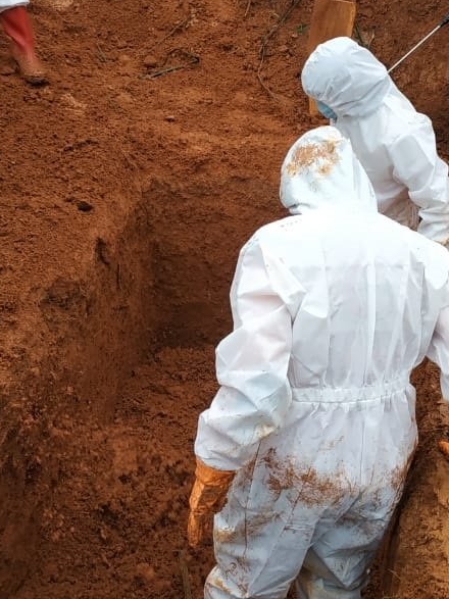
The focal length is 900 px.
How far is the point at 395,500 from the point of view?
2504 mm

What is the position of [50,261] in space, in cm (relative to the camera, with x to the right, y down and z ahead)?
(-67, -15, 349)

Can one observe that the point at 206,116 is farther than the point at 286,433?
Yes

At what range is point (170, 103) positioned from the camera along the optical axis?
4982mm

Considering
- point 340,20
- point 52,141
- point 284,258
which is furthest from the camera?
point 340,20

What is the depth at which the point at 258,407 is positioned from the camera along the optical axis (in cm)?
213

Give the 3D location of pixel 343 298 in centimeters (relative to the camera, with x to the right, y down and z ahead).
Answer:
(29, 0, 218)

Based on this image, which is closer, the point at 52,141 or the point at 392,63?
the point at 52,141

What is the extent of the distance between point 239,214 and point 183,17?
2.13 metres

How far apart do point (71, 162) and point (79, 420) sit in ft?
4.06

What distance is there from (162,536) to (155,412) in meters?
0.65

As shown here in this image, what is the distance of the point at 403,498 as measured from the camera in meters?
2.78

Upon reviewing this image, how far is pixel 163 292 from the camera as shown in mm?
4459

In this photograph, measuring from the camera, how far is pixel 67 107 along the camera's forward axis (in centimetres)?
451

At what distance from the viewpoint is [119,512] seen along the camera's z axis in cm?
348

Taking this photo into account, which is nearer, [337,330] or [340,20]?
[337,330]

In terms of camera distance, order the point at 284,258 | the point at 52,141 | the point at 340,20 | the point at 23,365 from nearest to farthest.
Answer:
the point at 284,258, the point at 23,365, the point at 52,141, the point at 340,20

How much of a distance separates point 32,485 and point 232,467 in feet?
4.13

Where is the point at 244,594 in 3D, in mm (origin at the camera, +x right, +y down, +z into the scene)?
(59, 837, 2631)

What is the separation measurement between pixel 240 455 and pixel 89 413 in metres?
1.52

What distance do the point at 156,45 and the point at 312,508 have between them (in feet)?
12.8

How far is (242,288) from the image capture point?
2162mm

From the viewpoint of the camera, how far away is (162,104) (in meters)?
4.95
